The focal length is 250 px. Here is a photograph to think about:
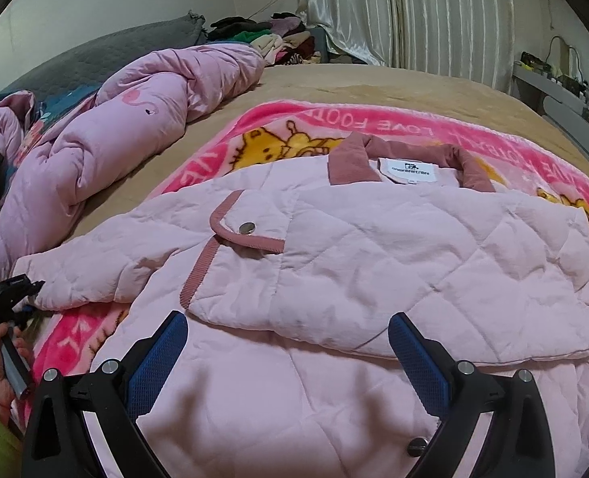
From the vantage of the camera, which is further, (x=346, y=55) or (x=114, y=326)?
(x=346, y=55)

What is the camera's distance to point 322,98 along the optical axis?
0.689 m

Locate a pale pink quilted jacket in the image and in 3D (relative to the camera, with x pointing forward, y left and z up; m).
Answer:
(371, 263), at (0.167, -0.054, -0.017)

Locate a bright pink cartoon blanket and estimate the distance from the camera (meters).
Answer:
[290,118], 0.460 meters

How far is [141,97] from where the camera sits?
1.513 feet

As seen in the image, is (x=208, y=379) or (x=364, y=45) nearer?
(x=208, y=379)

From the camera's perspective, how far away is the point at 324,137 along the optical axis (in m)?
0.439

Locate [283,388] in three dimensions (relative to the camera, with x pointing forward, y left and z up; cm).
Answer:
(14.1, 0.7, -9.8)

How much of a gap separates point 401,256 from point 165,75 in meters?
0.770

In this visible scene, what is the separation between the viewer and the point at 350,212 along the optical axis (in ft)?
0.668

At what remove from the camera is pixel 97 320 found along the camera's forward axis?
22.6 cm

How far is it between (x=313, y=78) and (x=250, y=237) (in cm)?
101.7

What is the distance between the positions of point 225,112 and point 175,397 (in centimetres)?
79.6

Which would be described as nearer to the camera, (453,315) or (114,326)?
(453,315)

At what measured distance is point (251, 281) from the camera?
185 mm

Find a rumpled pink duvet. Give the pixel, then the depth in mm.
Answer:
[109, 135], 409 mm

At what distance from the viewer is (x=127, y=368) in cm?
6.2

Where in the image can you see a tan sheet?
(371, 82)

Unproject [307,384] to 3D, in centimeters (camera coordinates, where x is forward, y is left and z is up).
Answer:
(14.4, -0.9, -9.6)

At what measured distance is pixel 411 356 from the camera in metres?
0.084

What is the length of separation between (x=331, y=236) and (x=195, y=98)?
711mm
